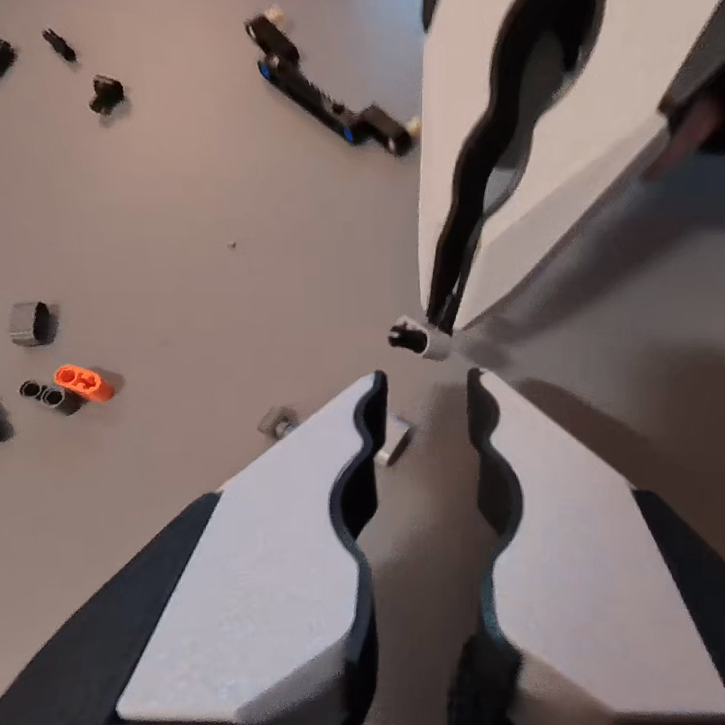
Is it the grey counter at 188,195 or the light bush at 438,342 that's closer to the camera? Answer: The light bush.
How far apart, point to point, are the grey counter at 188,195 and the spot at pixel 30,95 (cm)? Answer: 8.5 cm.
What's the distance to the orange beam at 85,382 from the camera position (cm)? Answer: 20.0 cm.
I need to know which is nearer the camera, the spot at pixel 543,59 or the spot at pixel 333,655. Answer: The spot at pixel 333,655.
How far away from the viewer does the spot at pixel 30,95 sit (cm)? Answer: 26.9 cm.
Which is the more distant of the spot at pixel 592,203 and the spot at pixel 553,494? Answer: The spot at pixel 592,203.
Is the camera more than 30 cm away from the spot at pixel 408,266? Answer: No.
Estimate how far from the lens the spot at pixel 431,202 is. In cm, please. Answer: 14.7 cm.
